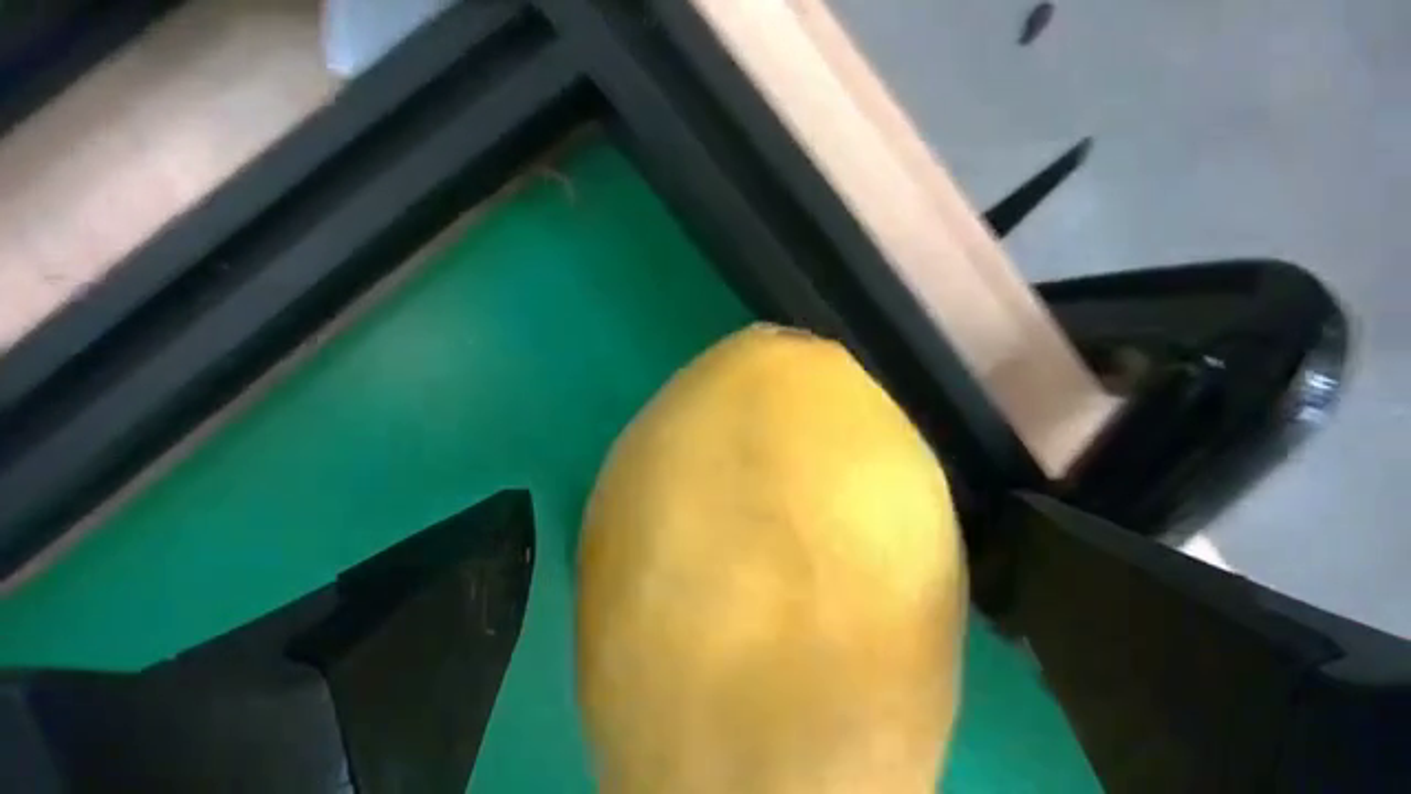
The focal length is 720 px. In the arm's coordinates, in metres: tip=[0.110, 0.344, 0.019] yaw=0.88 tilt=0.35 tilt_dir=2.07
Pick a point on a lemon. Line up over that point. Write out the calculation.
Lemon: pixel (770, 576)
Where the gripper would land: (776, 527)
Gap right in the picture ≈ -0.006 m
Gap up in the picture ≈ -0.001 m
Picture right, in the arm's axes = (cos(yaw), sin(yaw)) = (cos(0.88), sin(0.88)) = (0.637, 0.771)
Picture up, in the arm's axes = (-sin(yaw), cos(yaw)) = (-0.771, 0.637)
Move = gap right × picture right + gap up × picture up = -0.006 × (0.637, 0.771) + (-0.001) × (-0.771, 0.637) = (-0.003, -0.005) m
New position = tip + move = (0.110, 0.344) + (-0.003, -0.005) = (0.107, 0.339) m
Length of the move = √((-0.003)² + (-0.005)²) = 0.006 m
Lined up to begin with (within 0.02 m)? 0.006 < 0.02, so yes
